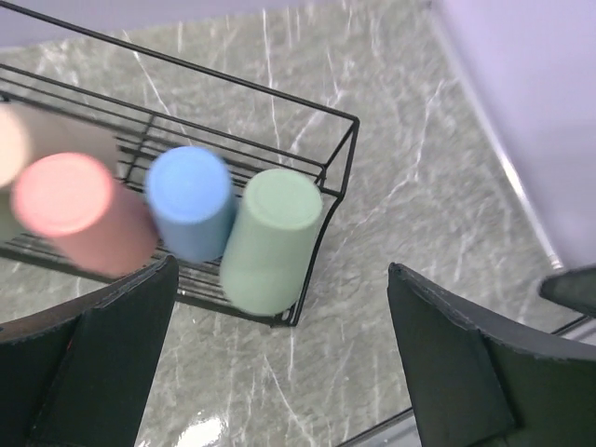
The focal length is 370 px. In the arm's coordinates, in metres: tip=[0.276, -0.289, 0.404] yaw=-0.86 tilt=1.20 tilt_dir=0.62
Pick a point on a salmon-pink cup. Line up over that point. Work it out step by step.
Salmon-pink cup: pixel (71, 200)
Where the gripper would land: (226, 320)
Gap right in the picture ≈ -0.125 m
Gap up in the picture ≈ 0.060 m
Picture right, in the arm's axes = (cos(yaw), sin(yaw)) = (cos(-0.86), sin(-0.86)) = (0.652, -0.758)
Picture up, in the arm's axes = (-sin(yaw), cos(yaw)) = (0.758, 0.652)
Move = gap right × picture right + gap up × picture up = -0.125 × (0.652, -0.758) + 0.060 × (0.758, 0.652) = (-0.036, 0.134) m
New position = tip + move = (0.276, -0.289) + (-0.036, 0.134) = (0.240, -0.155) m
Length of the move = √((-0.036)² + 0.134²) = 0.139 m
Lined up to begin with (within 0.02 m)? 0.139 ≥ 0.02, so no
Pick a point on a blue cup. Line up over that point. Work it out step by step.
Blue cup: pixel (191, 196)
Where the gripper would land: (226, 320)
Gap right in the picture ≈ -0.046 m
Gap up in the picture ≈ 0.070 m
Picture right, in the arm's axes = (cos(yaw), sin(yaw)) = (cos(-0.86), sin(-0.86)) = (0.652, -0.758)
Picture up, in the arm's axes = (-sin(yaw), cos(yaw)) = (0.758, 0.652)
Move = gap right × picture right + gap up × picture up = -0.046 × (0.652, -0.758) + 0.070 × (0.758, 0.652) = (0.023, 0.081) m
New position = tip + move = (0.276, -0.289) + (0.023, 0.081) = (0.299, -0.208) m
Length of the move = √(0.023² + 0.081²) = 0.084 m
Lined up to begin with (within 0.02 m)? 0.084 ≥ 0.02, so no
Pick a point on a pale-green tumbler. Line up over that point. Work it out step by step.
Pale-green tumbler: pixel (274, 234)
Where the gripper would land: (226, 320)
Gap right in the picture ≈ 0.015 m
Gap up in the picture ≈ 0.046 m
Picture right, in the arm's axes = (cos(yaw), sin(yaw)) = (cos(-0.86), sin(-0.86)) = (0.652, -0.758)
Picture up, in the arm's axes = (-sin(yaw), cos(yaw)) = (0.758, 0.652)
Move = gap right × picture right + gap up × picture up = 0.015 × (0.652, -0.758) + 0.046 × (0.758, 0.652) = (0.045, 0.019) m
New position = tip + move = (0.276, -0.289) + (0.045, 0.019) = (0.321, -0.270) m
Length of the move = √(0.045² + 0.019²) = 0.049 m
Lined up to begin with (within 0.02 m)? 0.049 ≥ 0.02, so no
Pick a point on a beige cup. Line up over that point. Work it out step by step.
Beige cup: pixel (16, 141)
Where the gripper would land: (226, 320)
Gap right in the picture ≈ -0.165 m
Gap up in the picture ≈ 0.098 m
Picture right, in the arm's axes = (cos(yaw), sin(yaw)) = (cos(-0.86), sin(-0.86)) = (0.652, -0.758)
Picture up, in the arm's axes = (-sin(yaw), cos(yaw)) = (0.758, 0.652)
Move = gap right × picture right + gap up × picture up = -0.165 × (0.652, -0.758) + 0.098 × (0.758, 0.652) = (-0.033, 0.189) m
New position = tip + move = (0.276, -0.289) + (-0.033, 0.189) = (0.243, -0.100) m
Length of the move = √((-0.033)² + 0.189²) = 0.192 m
Lined up to begin with (within 0.02 m)? 0.192 ≥ 0.02, so no
